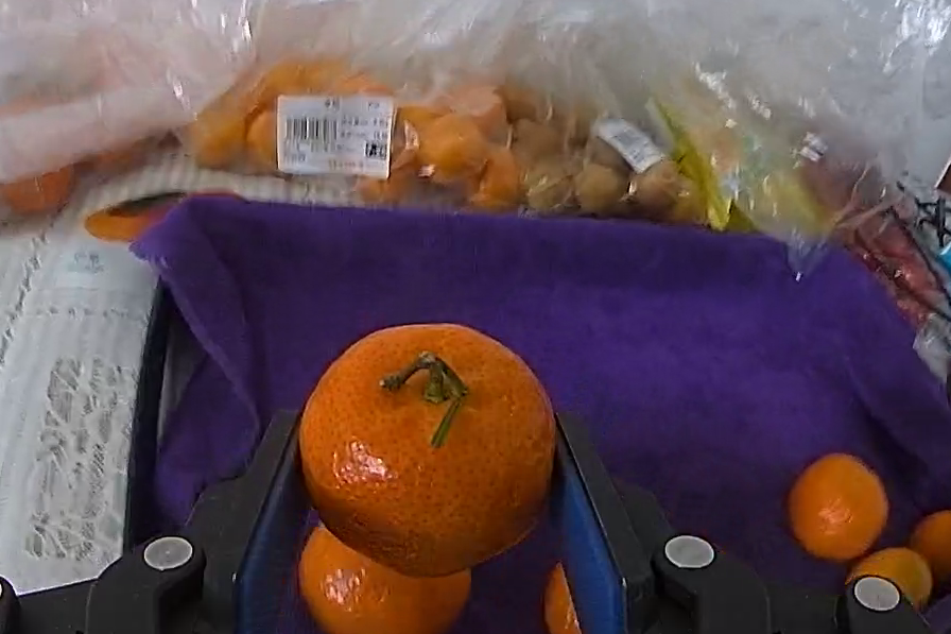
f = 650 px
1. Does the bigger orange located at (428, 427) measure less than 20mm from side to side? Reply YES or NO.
NO.
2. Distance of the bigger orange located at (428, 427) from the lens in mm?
95
